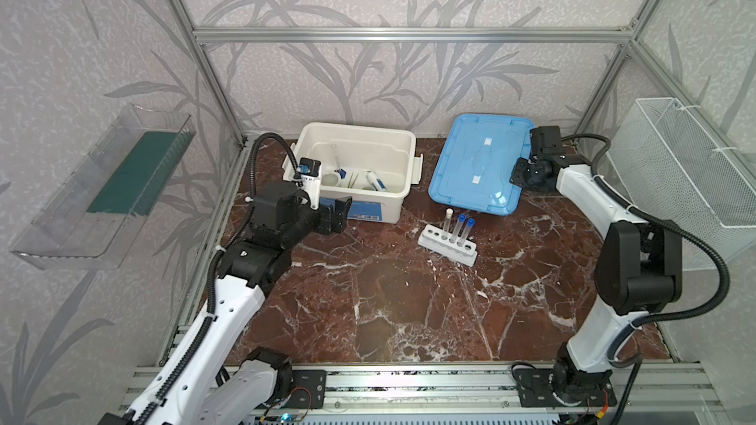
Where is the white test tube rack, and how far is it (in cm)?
(463, 250), 92.4 cm
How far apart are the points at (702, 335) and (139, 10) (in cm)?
145.9
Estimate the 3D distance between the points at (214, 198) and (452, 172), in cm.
76.1
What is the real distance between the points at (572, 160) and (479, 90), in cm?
52.9
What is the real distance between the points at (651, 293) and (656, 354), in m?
0.46
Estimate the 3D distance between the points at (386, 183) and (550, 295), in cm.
53.4
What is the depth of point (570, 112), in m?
1.22
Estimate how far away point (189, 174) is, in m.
1.00
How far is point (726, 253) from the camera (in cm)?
67.9
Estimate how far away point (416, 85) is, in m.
1.14
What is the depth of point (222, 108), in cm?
114.4
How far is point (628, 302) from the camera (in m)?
0.51
